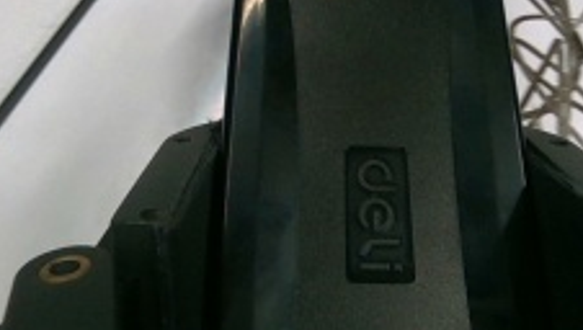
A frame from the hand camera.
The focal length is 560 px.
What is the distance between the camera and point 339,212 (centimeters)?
7.7 cm
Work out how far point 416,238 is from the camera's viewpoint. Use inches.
3.0 in
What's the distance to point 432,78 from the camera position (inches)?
3.3 in
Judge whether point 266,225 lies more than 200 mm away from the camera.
no
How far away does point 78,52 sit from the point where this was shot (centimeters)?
13.3 cm
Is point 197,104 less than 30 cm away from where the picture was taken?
yes
